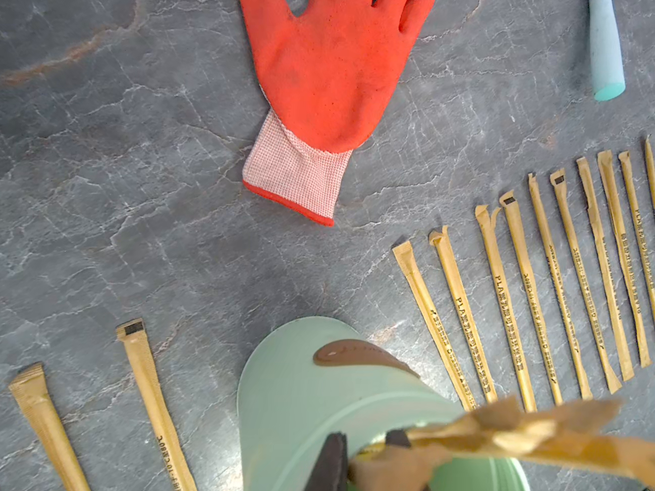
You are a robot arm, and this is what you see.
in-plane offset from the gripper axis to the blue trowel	Right 23.3 centimetres, then up 12.5 centimetres.
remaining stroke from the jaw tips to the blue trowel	31.7 centimetres.
